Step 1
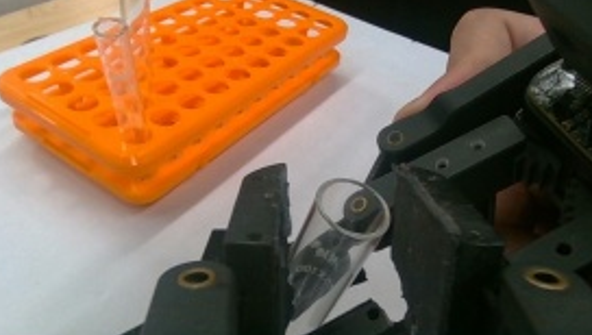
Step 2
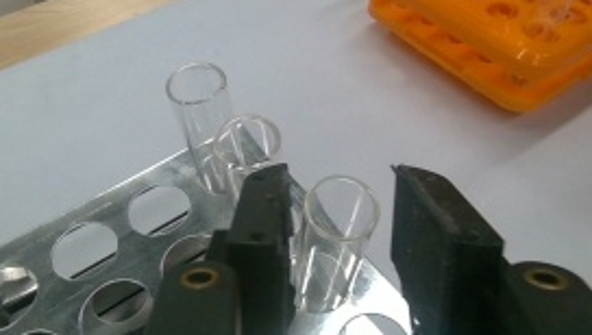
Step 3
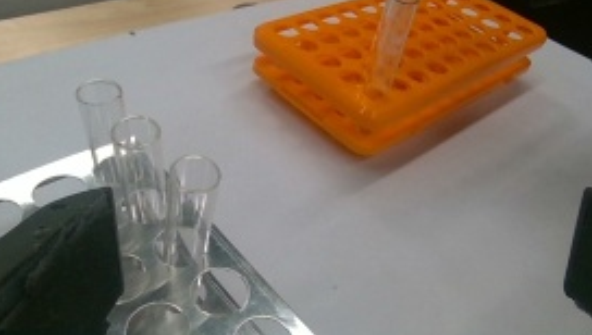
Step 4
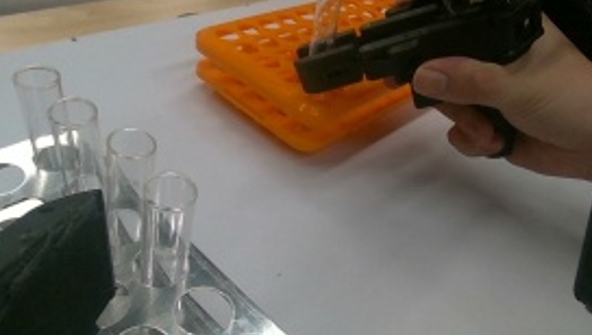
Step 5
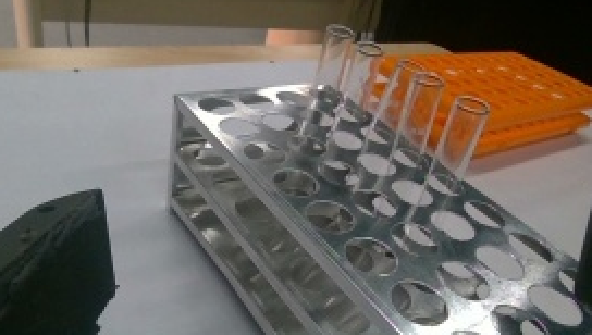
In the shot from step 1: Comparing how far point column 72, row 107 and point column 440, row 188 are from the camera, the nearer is point column 440, row 188.
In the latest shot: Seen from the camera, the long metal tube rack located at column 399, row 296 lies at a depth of 14.8 cm.
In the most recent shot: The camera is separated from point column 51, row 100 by 35.1 cm.
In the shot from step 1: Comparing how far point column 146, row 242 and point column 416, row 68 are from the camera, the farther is point column 416, row 68.
